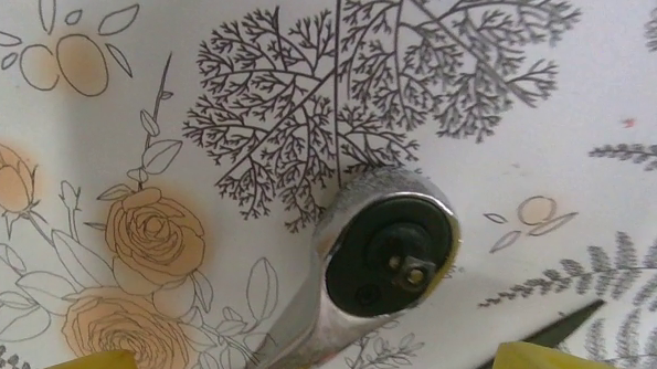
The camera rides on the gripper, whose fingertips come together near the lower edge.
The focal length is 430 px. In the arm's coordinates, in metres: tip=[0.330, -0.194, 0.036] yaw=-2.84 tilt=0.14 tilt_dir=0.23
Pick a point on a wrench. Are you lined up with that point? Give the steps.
Wrench: pixel (375, 266)
Spot straight below the gripper: (320, 339)
Error right in the picture ≈ 0.012 m
Error up in the picture ≈ 0.026 m
Picture right, in the arm's axes = (cos(yaw), sin(yaw)) = (cos(-2.84), sin(-2.84)) = (-0.955, -0.297)
Picture up, in the arm's axes = (-sin(yaw), cos(yaw)) = (0.297, -0.955)
Move = error right × picture right + error up × picture up = 0.012 × (-0.955, -0.297) + 0.026 × (0.297, -0.955) = (-0.004, -0.028) m
New position = tip + move = (0.330, -0.194) + (-0.004, -0.028) = (0.326, -0.222) m
Distance to move = √((-0.004)² + (-0.028)²) = 0.028 m
Lined up (within 0.02 m)? 0.028 ≥ 0.02, so no
